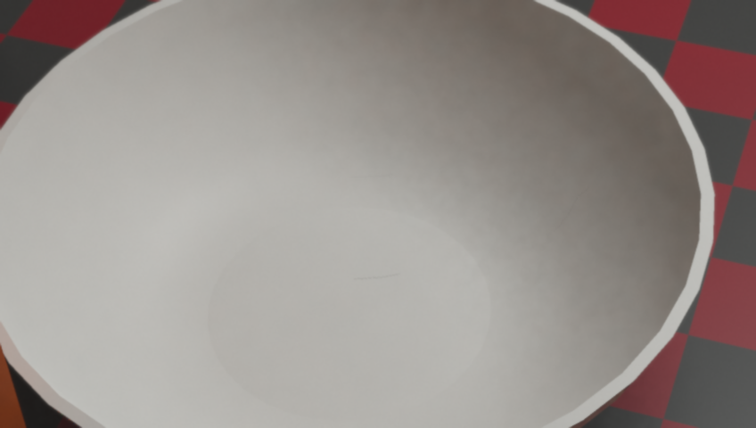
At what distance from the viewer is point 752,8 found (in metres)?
0.515

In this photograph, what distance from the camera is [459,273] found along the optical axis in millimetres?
440

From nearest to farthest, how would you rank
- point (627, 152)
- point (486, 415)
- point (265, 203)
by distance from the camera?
1. point (486, 415)
2. point (627, 152)
3. point (265, 203)

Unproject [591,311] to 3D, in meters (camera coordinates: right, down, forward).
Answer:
(0.051, 0.023, 0.415)

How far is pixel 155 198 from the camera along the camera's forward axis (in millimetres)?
450

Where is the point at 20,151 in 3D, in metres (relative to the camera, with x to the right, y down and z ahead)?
(-0.088, -0.015, 0.422)

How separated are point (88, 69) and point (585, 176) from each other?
13.0cm

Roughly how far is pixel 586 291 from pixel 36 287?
5.22 inches

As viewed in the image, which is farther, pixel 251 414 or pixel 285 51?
pixel 285 51

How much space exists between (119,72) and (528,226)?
113 millimetres

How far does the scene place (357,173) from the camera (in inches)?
18.31

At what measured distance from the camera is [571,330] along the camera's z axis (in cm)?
41.6

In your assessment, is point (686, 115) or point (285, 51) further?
point (285, 51)

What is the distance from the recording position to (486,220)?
1.480 feet

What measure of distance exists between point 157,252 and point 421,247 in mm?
68

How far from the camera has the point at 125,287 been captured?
0.432 metres

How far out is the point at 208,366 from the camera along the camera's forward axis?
1.382ft
